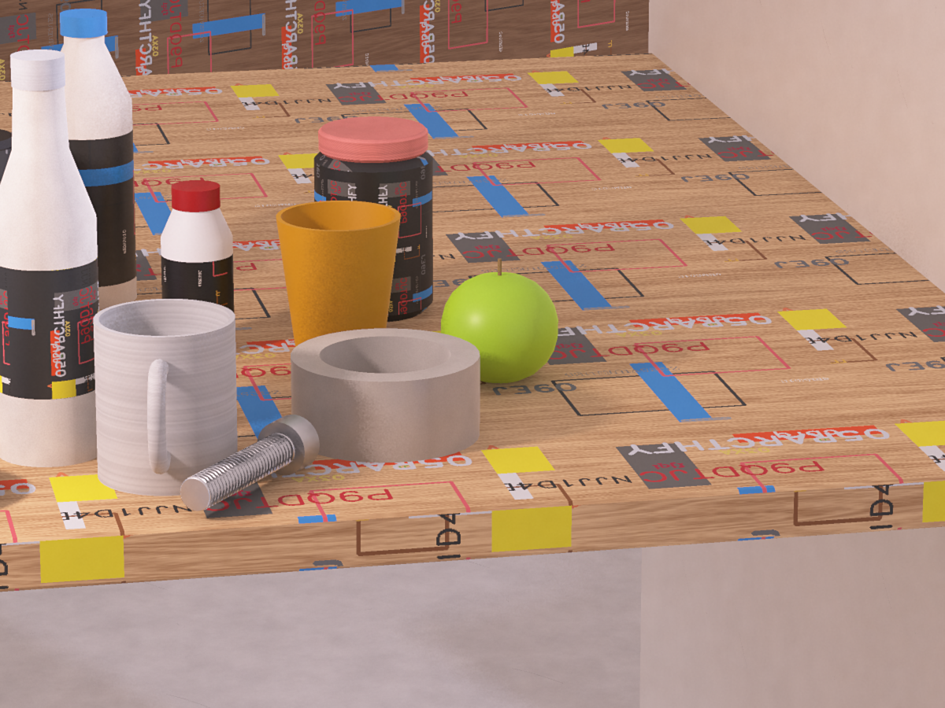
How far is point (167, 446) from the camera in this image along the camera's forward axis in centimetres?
212.7

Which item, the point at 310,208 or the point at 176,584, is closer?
the point at 310,208

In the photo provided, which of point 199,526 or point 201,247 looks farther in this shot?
point 201,247

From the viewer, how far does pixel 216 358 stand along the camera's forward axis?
83.75 inches

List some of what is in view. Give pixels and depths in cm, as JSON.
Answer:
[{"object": "bottle", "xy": [46, 278], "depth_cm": 215.3}, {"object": "bolt", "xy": [254, 462], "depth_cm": 212.5}]

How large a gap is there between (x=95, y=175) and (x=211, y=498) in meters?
0.445

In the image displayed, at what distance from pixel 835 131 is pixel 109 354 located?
797 mm

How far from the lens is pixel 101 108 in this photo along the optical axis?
97.01 inches

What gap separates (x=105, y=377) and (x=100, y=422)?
0.030 metres

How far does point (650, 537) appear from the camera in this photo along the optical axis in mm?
2140

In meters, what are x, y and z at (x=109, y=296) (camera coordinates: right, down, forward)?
(-0.235, -0.037, 2.500)

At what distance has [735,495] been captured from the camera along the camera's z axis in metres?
2.144

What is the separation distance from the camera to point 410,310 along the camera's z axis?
2.470 meters

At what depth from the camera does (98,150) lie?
8.105ft

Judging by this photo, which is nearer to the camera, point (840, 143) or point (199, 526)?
point (199, 526)

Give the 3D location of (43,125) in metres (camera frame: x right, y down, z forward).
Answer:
(-0.238, -0.127, 2.144)

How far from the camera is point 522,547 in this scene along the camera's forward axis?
2.126 meters

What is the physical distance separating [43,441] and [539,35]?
491.2 cm
